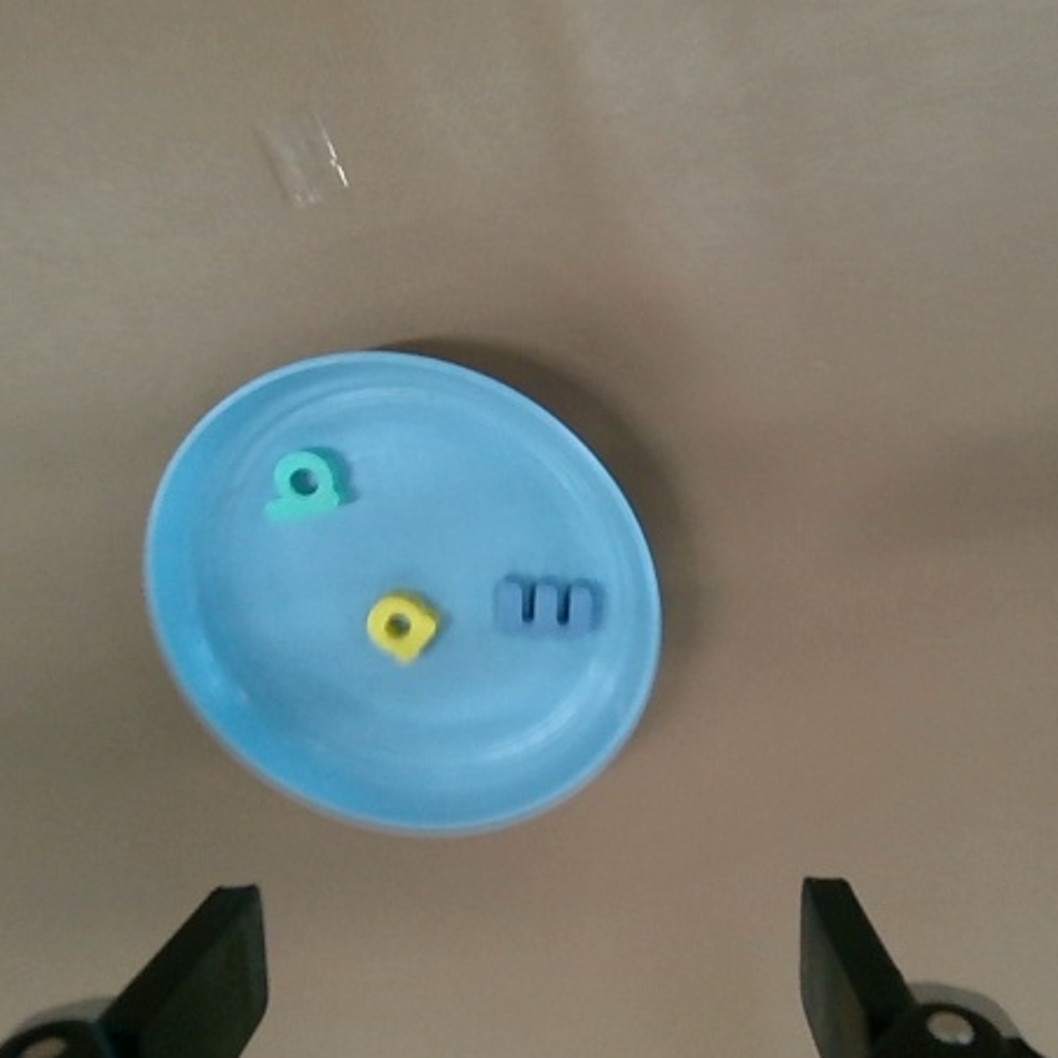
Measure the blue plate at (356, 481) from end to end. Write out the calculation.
True size: about 19.7 cm
Endpoints: (167, 474), (640, 711)
Size in the image = sqrt((640 - 167)^2 + (711 - 474)^2) = 529 px
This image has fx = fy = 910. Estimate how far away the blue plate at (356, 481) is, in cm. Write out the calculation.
Distance = focal length * true size / size in the image = 910 * 19.7 / 529 = 33.9 cm
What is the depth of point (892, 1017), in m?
0.112
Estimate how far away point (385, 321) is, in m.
0.327
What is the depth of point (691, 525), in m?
0.345
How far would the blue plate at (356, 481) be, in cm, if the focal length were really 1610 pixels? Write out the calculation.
Distance = focal length * true size / size in the image = 1610 * 19.7 / 529 = 60.0 cm
